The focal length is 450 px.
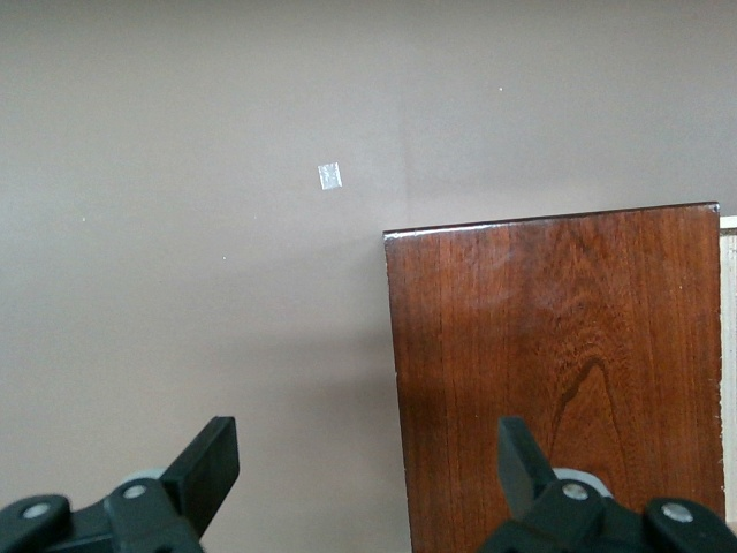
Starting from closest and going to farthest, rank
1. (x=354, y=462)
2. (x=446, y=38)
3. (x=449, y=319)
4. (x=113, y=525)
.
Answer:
(x=113, y=525), (x=449, y=319), (x=446, y=38), (x=354, y=462)

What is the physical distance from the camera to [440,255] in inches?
13.25

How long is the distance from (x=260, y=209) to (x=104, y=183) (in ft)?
0.66

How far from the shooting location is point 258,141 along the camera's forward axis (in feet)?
1.80

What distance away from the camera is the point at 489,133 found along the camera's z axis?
541 millimetres

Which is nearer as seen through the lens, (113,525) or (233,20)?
(113,525)

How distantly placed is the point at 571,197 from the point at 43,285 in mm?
679

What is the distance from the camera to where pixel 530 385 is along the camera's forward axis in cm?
34.5

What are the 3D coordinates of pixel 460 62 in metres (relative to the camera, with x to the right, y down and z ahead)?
(0.106, -0.263, 0.534)

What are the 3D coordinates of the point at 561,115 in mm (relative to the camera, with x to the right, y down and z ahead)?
(229, -201, 537)

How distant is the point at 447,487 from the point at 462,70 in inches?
18.03

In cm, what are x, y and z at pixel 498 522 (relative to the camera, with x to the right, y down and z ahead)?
(10.2, 19.5, 35.9)

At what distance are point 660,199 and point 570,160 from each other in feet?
0.40

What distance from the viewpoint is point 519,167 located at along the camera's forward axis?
0.54 meters

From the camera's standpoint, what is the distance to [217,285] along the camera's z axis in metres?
0.56

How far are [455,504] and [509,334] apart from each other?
143 mm

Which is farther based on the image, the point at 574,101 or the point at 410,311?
the point at 574,101

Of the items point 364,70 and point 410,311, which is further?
point 364,70

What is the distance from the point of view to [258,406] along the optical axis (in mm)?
577

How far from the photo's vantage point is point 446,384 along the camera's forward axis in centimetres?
34.5

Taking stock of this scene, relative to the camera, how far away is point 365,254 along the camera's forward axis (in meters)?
0.56

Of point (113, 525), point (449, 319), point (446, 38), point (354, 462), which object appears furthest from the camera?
point (354, 462)

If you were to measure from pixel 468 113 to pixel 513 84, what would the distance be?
6.3 centimetres
